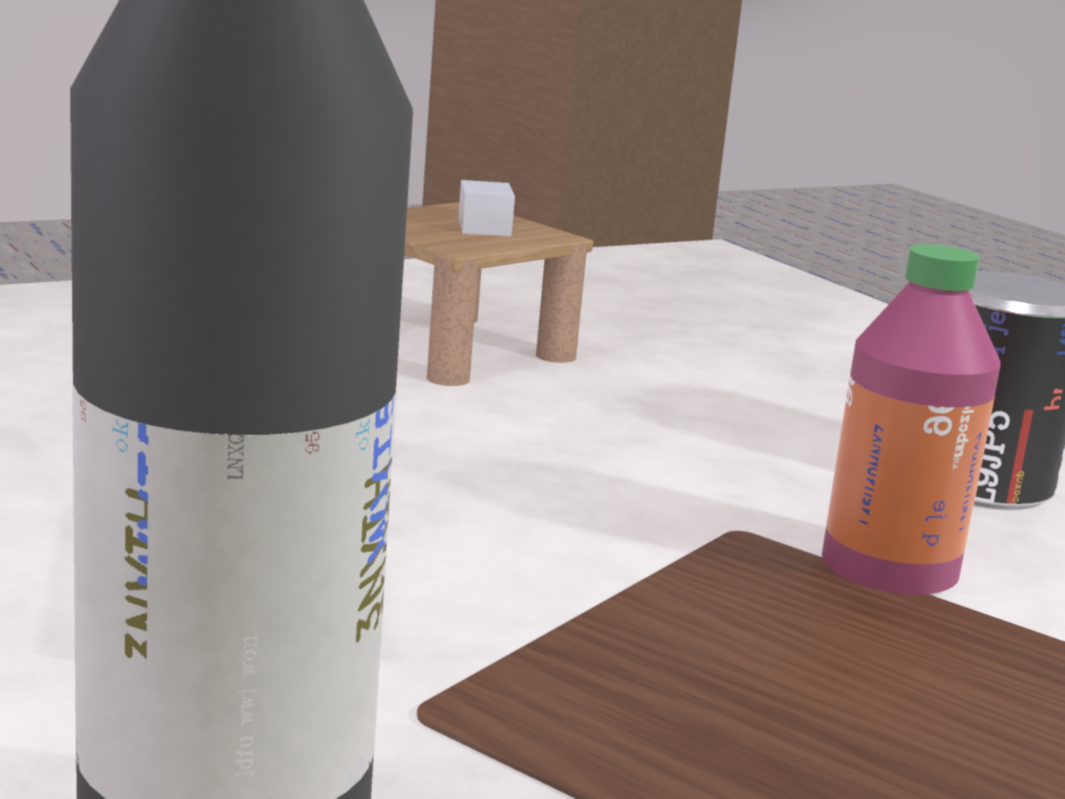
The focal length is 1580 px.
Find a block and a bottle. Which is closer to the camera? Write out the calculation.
Block: at (486, 208), depth ≈ 96.4 cm
Bottle: at (913, 432), depth ≈ 68.3 cm
Depths: 68.3 < 96.4
Closer to the camera: bottle
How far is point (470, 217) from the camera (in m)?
0.964
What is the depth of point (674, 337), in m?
1.069
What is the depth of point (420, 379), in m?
0.940
